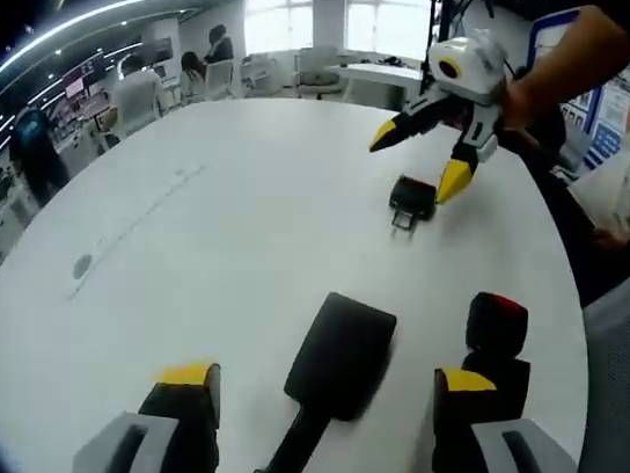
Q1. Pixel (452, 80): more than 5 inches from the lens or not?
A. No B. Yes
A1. B.

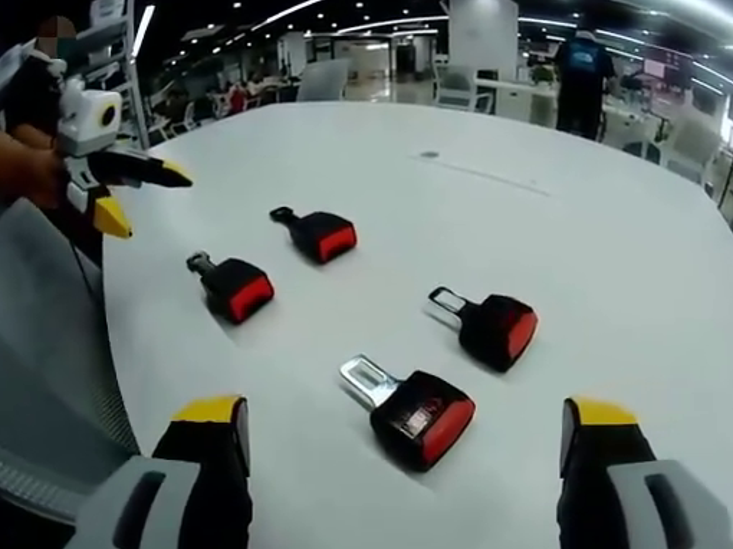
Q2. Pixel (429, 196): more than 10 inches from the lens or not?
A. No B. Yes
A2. B.

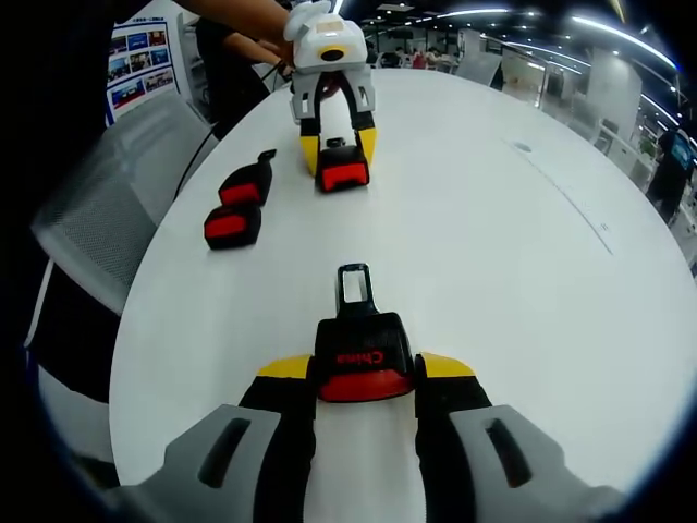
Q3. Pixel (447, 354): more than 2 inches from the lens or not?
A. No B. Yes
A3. B.

